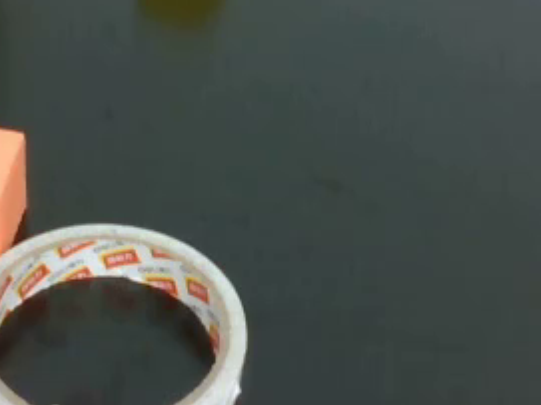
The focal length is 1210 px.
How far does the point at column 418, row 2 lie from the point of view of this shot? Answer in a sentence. Its depth is about 23.2 inches.
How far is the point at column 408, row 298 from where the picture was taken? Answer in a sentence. I'd estimate 17.7 inches.
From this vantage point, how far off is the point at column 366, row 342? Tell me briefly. Around 17.0 inches.
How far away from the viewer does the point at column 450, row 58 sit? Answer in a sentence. Its depth is about 22.1 inches.
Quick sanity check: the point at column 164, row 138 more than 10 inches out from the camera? yep
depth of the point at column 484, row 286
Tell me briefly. Looks like 18.1 inches.
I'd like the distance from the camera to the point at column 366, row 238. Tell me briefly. About 18.5 inches.
